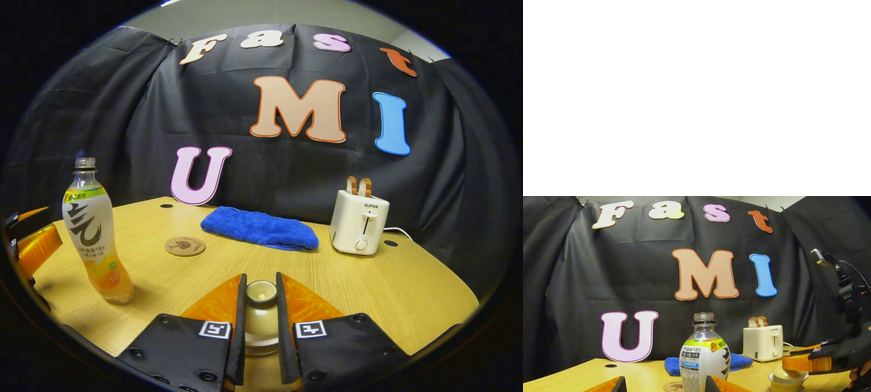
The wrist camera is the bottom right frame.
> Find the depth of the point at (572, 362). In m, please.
0.519 metres.
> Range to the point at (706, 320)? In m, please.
0.182 metres.
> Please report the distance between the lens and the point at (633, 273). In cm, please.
72.8 centimetres.
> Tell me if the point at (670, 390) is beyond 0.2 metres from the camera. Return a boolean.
True
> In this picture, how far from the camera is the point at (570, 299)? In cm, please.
58.7 centimetres.
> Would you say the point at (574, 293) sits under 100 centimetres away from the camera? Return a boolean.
True
